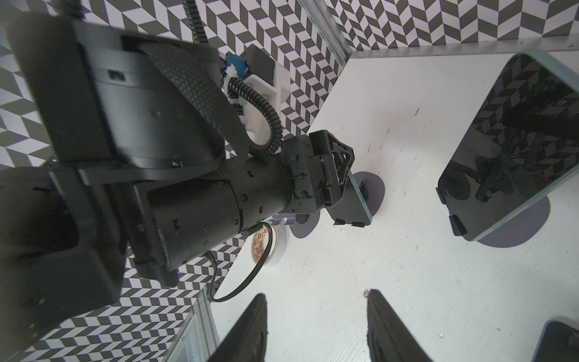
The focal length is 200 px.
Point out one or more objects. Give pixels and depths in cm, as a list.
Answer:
- empty stand (301, 222): 41.8 cm
- grey metal phone stand (376, 191): 33.9 cm

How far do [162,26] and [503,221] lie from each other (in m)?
0.530

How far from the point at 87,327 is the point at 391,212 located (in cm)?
69.3

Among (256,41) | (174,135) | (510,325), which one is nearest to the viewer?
(174,135)

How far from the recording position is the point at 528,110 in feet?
0.398

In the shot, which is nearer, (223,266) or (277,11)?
(277,11)

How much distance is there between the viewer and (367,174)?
1.177 feet

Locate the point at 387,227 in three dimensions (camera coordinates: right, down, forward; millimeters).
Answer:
(117, 52, 309)

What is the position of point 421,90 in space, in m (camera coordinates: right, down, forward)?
(0.189, -0.164, 0.347)

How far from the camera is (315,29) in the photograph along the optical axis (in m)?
0.494

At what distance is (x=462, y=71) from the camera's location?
1.025 ft

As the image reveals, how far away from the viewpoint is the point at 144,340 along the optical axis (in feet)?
1.792

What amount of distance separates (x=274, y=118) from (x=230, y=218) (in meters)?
0.082

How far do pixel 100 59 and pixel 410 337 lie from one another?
14.9 centimetres

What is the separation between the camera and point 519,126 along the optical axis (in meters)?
0.129

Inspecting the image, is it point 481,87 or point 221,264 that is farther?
point 221,264

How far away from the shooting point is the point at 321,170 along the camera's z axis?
0.604ft

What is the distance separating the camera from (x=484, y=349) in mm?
206
